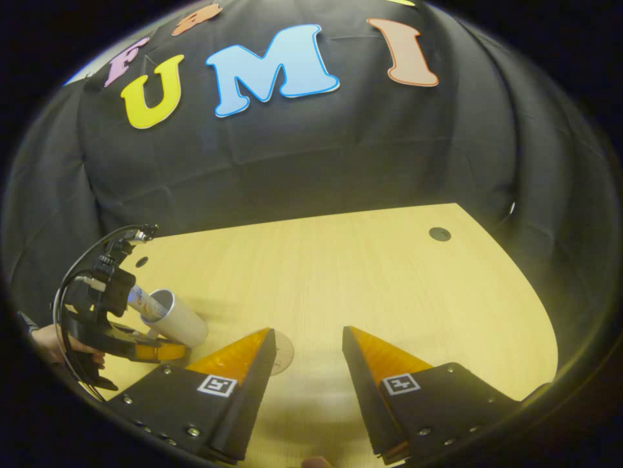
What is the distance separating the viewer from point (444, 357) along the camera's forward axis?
18.9 cm

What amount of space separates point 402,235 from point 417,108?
1.298 feet

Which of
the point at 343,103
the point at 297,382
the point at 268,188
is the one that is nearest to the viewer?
the point at 297,382

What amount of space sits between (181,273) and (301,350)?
14.82 inches

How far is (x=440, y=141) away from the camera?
0.45 m

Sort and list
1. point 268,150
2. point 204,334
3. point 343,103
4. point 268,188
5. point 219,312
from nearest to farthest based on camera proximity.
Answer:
point 204,334 < point 219,312 < point 343,103 < point 268,150 < point 268,188

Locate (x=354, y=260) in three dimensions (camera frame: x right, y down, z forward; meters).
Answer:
(0.084, 0.059, 0.404)

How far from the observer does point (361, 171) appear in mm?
541

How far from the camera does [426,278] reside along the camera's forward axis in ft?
1.06

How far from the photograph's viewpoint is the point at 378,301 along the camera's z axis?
306 mm

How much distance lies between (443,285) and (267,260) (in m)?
0.36

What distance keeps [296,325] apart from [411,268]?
23.5 centimetres

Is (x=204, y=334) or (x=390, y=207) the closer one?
(x=204, y=334)

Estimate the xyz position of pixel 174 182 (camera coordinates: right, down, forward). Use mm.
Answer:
(-489, -214, 611)

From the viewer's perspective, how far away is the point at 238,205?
25.73 inches

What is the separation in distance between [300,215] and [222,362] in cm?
57.7

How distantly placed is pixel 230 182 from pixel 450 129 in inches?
27.32

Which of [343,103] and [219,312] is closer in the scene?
[219,312]

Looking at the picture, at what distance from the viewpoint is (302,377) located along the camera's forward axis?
0.688 feet

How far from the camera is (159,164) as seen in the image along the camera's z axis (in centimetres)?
56.6

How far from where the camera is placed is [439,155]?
47.3 cm

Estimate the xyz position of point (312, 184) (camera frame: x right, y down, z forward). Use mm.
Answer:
(3, -160, 583)

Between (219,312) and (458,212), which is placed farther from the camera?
(458,212)
